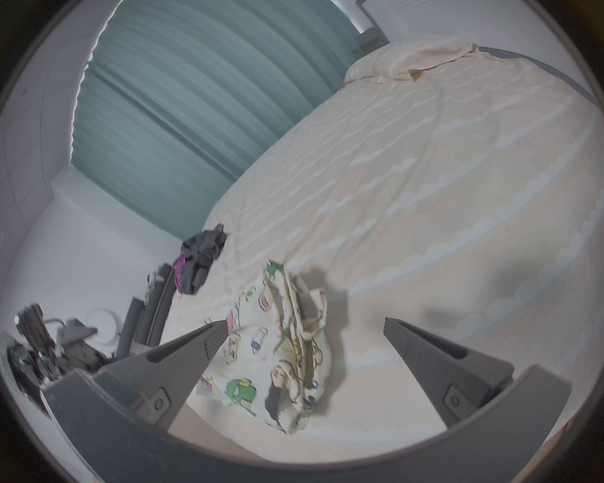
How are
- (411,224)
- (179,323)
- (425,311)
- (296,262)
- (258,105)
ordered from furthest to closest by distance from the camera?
(258,105)
(179,323)
(296,262)
(411,224)
(425,311)

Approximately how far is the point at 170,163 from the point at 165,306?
1817 millimetres

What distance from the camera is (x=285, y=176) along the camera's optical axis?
0.520 m

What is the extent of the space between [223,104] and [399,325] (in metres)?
1.703

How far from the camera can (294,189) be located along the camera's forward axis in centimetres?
42.2

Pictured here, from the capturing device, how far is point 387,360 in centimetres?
11.9

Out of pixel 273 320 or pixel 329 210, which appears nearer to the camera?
pixel 273 320

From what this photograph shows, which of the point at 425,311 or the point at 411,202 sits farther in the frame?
the point at 411,202

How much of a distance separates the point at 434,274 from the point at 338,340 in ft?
0.389

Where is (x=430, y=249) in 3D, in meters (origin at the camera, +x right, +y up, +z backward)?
(0.131, -0.008, -0.142)

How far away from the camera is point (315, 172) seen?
39.0 cm

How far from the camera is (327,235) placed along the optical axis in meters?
0.255

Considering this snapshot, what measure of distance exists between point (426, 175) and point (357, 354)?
231 millimetres

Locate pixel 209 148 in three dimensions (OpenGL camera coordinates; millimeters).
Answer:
(-895, 903, -1342)

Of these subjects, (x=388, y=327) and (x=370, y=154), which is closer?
(x=388, y=327)

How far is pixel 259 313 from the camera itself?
19.6 cm

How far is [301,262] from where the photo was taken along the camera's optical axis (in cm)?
26.3

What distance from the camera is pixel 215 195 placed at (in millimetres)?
1768

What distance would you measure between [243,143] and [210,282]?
4.458 feet

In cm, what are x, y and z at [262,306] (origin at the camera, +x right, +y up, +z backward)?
(-5.0, -8.1, -19.5)

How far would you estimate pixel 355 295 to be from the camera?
0.579 feet

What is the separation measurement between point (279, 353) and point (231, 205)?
87.5 centimetres

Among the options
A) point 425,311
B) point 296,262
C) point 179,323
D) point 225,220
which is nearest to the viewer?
point 425,311
